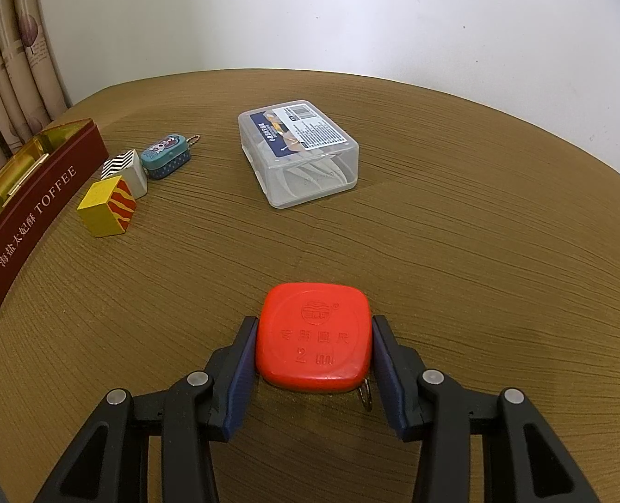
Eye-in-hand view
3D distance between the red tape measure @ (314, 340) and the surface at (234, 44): 485 mm.
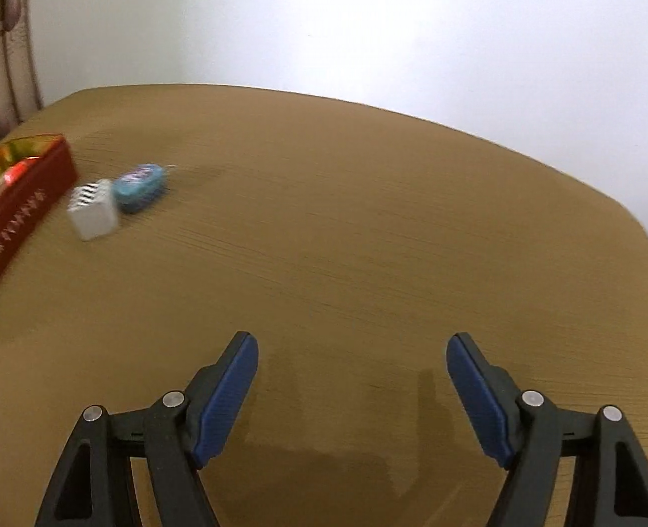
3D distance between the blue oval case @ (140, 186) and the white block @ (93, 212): 42 mm.
